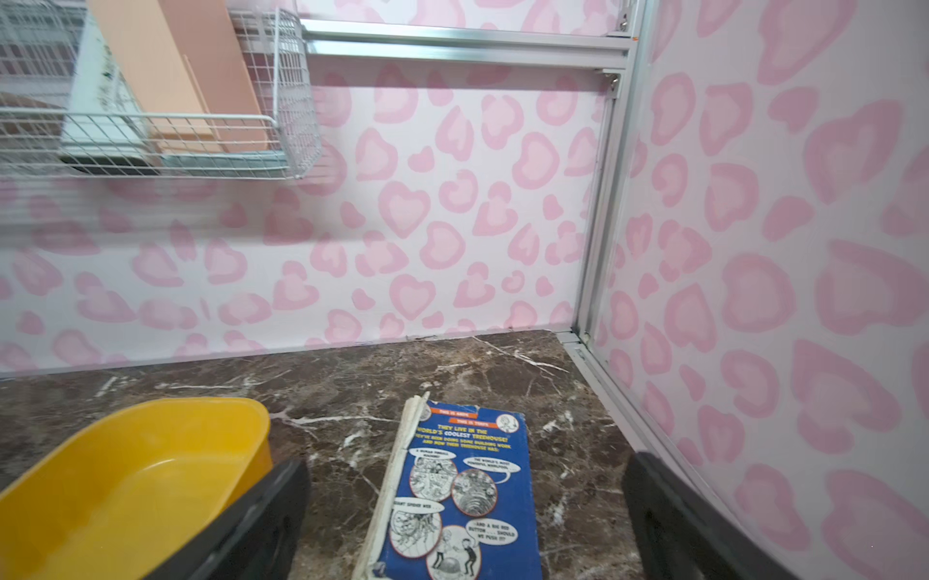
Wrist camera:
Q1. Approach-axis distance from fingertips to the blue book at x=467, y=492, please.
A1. 4.3 in

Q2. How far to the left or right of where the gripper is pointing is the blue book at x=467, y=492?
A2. right 0.2 in

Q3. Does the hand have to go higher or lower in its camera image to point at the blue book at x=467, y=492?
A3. down

